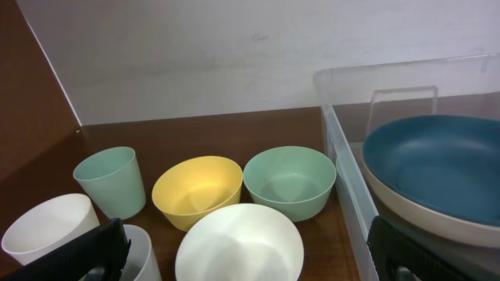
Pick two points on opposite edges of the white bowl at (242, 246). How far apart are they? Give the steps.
Physical size ≈ 11.8 cm
Edges: (182, 242), (301, 242)
Size in the image = 301 - 182 = 119 px
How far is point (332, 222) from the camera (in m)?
0.307
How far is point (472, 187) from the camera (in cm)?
30.4
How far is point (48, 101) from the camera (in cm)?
61.6
